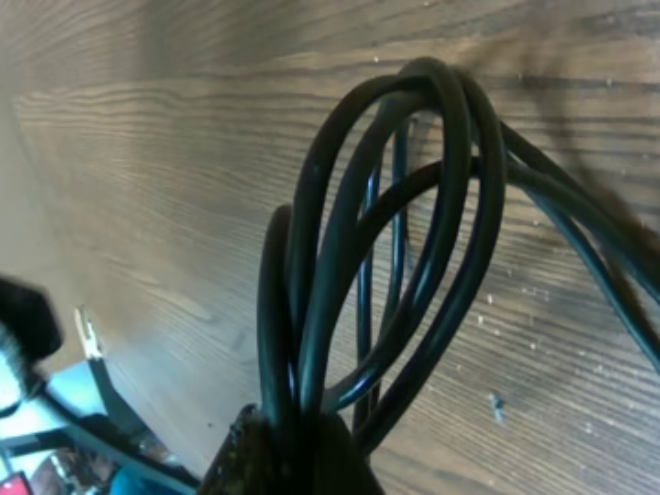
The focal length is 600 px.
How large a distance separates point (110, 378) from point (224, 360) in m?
0.494

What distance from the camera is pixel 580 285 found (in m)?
0.170

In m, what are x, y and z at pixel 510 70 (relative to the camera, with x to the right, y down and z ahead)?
(0.049, -0.048, 0.160)

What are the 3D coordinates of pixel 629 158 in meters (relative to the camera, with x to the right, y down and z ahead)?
(0.072, -0.022, 0.145)

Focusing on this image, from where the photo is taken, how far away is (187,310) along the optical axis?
17.91 inches

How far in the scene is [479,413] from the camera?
22.7 cm

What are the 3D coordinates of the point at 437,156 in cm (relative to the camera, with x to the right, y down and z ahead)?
(3.4, -2.9, 18.8)

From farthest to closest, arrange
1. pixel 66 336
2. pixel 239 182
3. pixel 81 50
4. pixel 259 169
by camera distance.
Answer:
pixel 66 336
pixel 81 50
pixel 239 182
pixel 259 169

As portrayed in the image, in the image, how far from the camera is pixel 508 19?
155 millimetres

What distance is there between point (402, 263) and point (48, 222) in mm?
689

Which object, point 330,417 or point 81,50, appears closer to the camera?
point 330,417

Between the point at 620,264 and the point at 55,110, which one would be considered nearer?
the point at 620,264

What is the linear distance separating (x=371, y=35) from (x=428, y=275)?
11.9 centimetres

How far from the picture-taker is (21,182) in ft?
2.447

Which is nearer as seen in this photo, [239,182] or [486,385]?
[486,385]

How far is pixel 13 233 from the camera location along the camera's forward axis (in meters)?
0.752

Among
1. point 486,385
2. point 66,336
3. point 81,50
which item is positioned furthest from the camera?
point 66,336

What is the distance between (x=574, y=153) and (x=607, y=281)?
0.036 meters

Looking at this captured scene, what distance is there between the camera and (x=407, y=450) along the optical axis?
0.277 metres

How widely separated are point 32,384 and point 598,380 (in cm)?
15.1

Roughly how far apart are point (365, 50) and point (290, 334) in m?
0.138

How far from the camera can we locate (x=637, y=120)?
0.140 m

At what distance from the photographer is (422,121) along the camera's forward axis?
0.614 ft
